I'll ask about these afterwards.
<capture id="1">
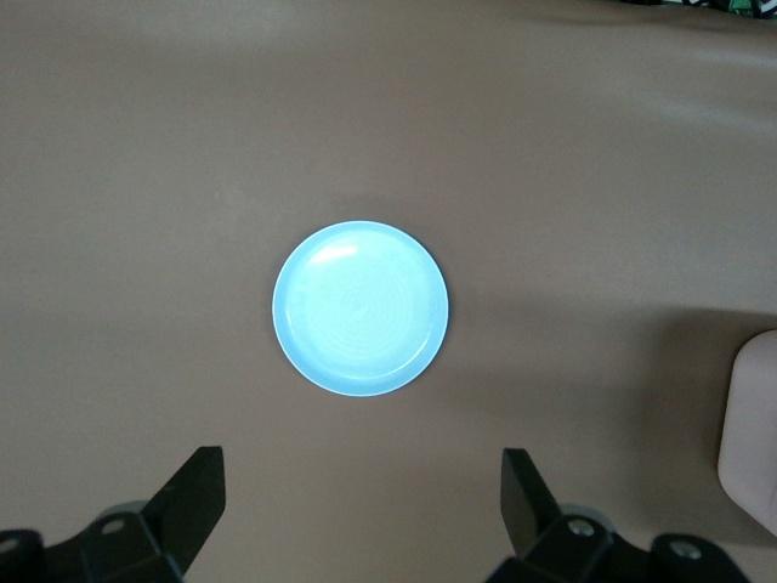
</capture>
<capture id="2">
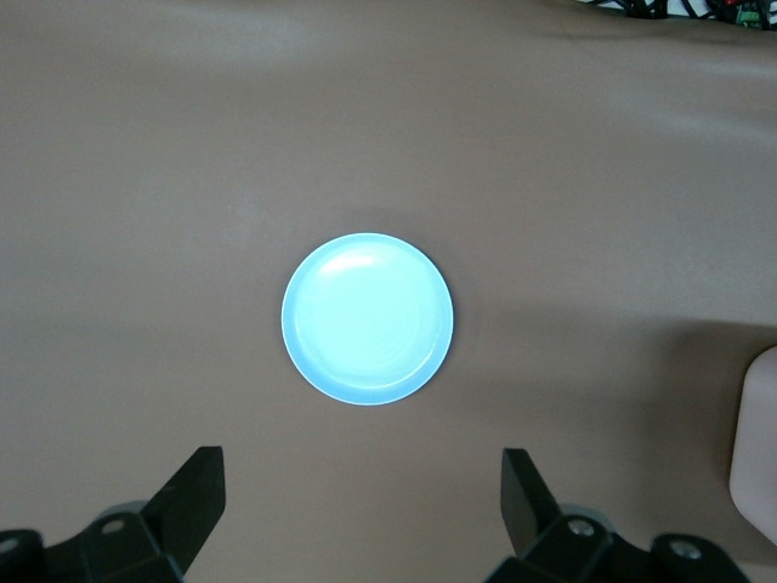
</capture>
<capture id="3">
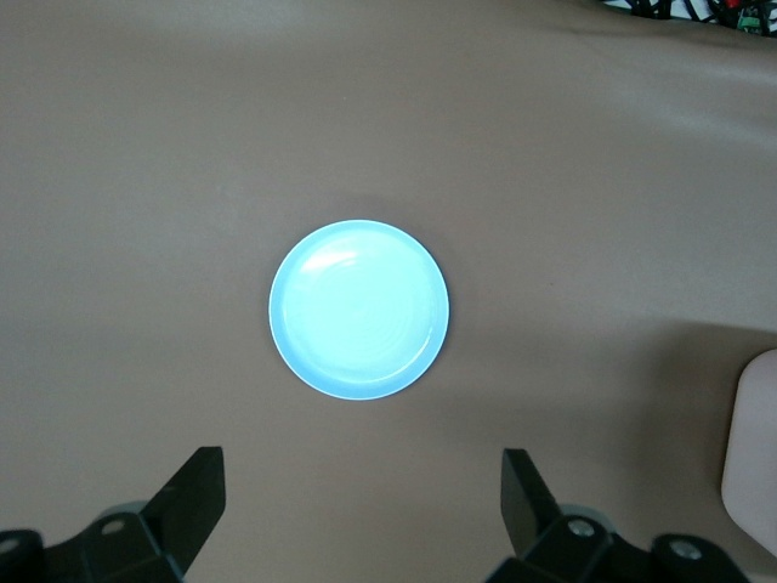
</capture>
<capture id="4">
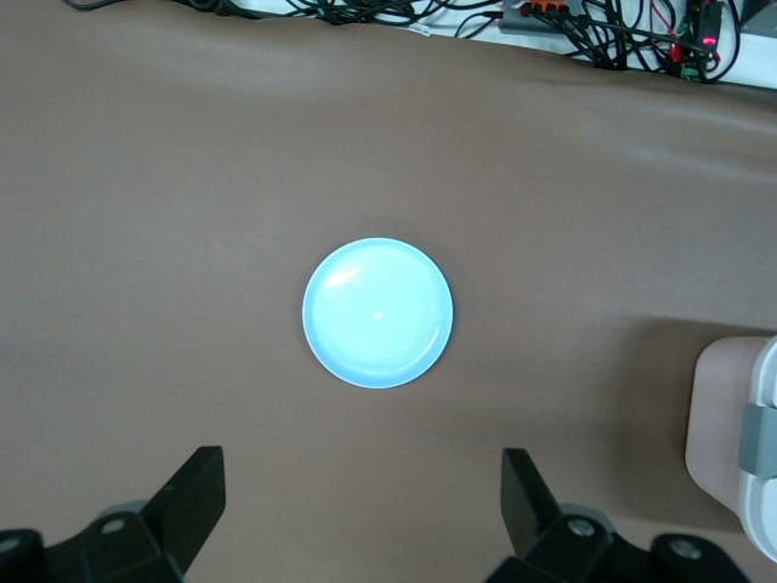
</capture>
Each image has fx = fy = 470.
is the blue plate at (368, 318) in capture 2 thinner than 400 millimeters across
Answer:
Yep
